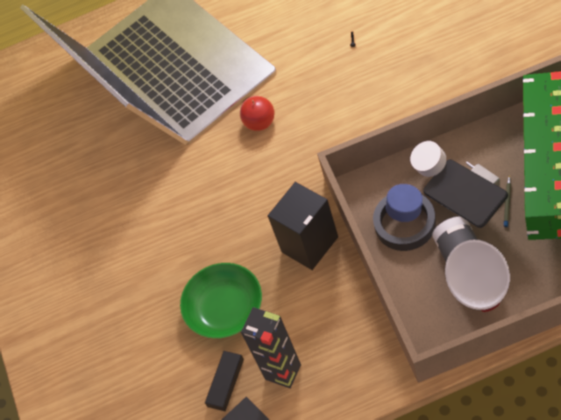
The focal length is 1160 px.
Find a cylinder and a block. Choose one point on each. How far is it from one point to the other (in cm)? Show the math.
Cylinder: pixel (403, 202), depth: about 181.1 cm
Block: pixel (224, 381), depth: about 175.5 cm
Difference across the image: about 38.7 cm
Depth difference = 181.1 - 175.5 = 5.6 cm
Distance = sqrt(difference across the image^2 + depth difference^2) = sqrt(38.7^2 + 5.6^2) = 39.1 cm
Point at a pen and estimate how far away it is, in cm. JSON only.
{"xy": [507, 204], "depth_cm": 183.1}
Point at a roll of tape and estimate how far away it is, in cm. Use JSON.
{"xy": [408, 241], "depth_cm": 181.2}
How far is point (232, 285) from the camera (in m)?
1.855
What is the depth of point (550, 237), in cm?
170.4
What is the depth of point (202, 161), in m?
1.996
